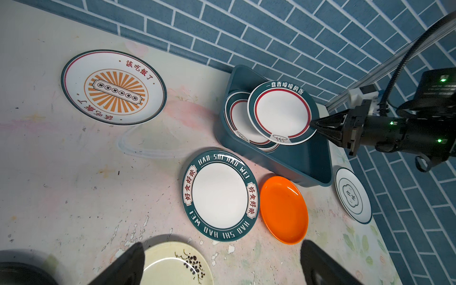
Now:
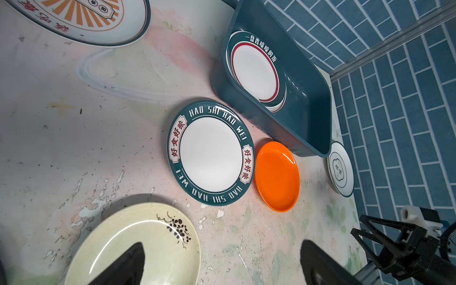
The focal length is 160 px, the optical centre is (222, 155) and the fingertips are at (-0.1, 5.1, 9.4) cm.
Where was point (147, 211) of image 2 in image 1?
[167, 250]
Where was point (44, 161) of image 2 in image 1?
[93, 214]
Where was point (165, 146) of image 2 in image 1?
[180, 192]
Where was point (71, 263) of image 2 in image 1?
out of view
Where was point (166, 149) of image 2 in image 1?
[181, 194]
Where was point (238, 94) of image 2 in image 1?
[236, 142]
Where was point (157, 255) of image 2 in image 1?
out of view
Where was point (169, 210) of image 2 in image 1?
[185, 248]
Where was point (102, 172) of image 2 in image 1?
[133, 218]
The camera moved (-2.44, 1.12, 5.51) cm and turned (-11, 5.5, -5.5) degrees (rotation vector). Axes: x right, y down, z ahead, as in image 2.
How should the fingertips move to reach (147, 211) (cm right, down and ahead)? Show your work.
Match in image 1: (167, 250)
Lens distortion: small
With the camera's turn undone = (167, 250) rotated by (11, -5.5, 5.5) degrees = (148, 209)
Disparity in y = 209 − 211 = -2 px, too small to triangulate
Depth ≈ 21.9 cm
Right of the camera ≈ -10.1 cm
Down from the camera ≈ 7.1 cm
Offset = (right, down, depth) − fingertips = (-10.1, 7.1, 21.9) − (-0.1, 5.1, 9.4) = (-10.0, 2.0, 12.5) cm
Would closing now pinch that exact spot? no
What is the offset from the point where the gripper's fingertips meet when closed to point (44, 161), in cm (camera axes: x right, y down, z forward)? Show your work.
Match in image 1: (93, 214)
Lens distortion: small
With the camera's turn undone = (93, 214) rotated by (11, -5.5, 5.5) degrees = (68, 171)
Disparity in x = 68 − 44 = 24 px
Pixels from centre = 68 − 222 = -154 px
Depth = (focal length × move right − pixels from centre × move ahead) ÷ disparity = (160 × (-2.44) − (-154) × 5.51) ÷ 24 = (-390.4 − (-848.54)) ÷ 24 = 458.14 ÷ 24 = 19.1 cm
Right of the camera = (x − centre x) × depth ÷ focal length = (44 − 222) × 19.1 ÷ 160 = -21.2 cm
Down from the camera = (y − centre y) × depth ÷ focal length = (161 − 155) × 19.1 ÷ 160 = 0.7 cm
Offset = (right, down, depth) − fingertips = (-21.2, 0.7, 19.1) − (-0.1, 5.1, 9.4) = (-21.1, -4.4, 9.7) cm
Would closing now pinch that exact spot? no
